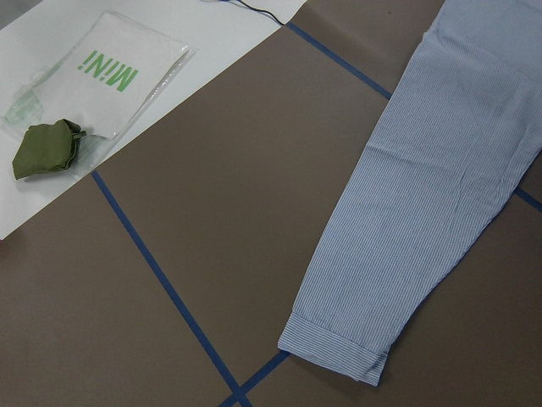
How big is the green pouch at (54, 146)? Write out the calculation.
Real size ~ 12.6 cm
Endpoints: (15, 154), (80, 141)
Size in the image = sqrt((80 - 15)**2 + (154 - 141)**2) = 66 px
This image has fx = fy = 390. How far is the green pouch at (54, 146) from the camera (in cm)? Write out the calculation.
Distance = focal length * real size / size in the image = 390 * 12.6 / 66 = 74.5 cm
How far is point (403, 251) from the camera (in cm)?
47.0
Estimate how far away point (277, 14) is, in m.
0.826
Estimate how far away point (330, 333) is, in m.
0.444
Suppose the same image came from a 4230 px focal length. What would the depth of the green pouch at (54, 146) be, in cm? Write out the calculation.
Distance = focal length * real size / size in the image = 4230 * 12.6 / 66 = 807.5 cm
